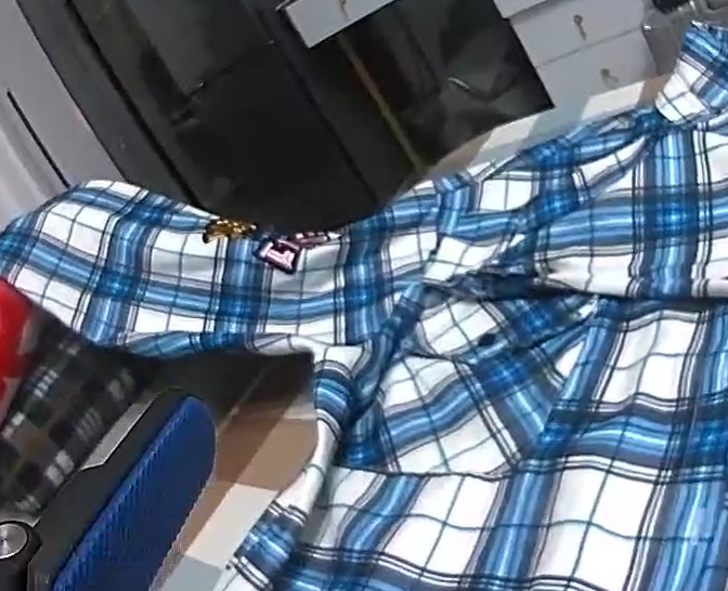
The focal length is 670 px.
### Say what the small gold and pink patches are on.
The sleeve of the plaid shirt

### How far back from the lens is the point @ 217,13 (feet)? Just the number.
6.2

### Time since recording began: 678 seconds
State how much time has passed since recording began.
678 seconds have passed since recording began.

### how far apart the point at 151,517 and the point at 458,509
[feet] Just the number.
0.7

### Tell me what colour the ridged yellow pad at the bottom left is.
The ridged pad is blue, not yellow

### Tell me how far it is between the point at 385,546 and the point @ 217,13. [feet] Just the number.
6.3

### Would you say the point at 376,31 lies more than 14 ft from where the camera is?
no

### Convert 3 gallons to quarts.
12 quarts

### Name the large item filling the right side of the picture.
A plaid shirt

